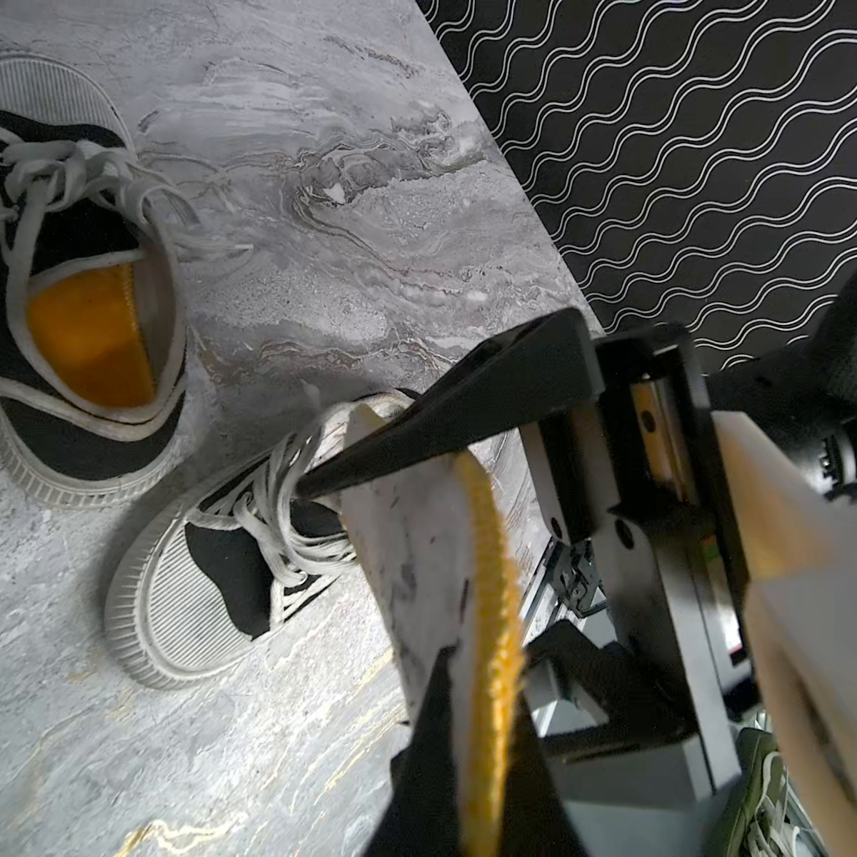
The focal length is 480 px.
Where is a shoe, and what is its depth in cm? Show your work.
Location: (236, 555)
Edge pixels: (222, 471), (314, 598)
Size in the image = √((314 − 222)² + (598 − 471)²) = 157 px
Physical size ≈ 9.1 cm
Depth = focal length × physical size / size in the image = 480 × 9.1 / 157 = 27.8 cm
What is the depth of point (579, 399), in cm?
11.1
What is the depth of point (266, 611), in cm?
28.4
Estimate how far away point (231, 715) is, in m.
0.293
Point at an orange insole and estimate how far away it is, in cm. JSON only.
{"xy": [84, 319], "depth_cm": 26.1}
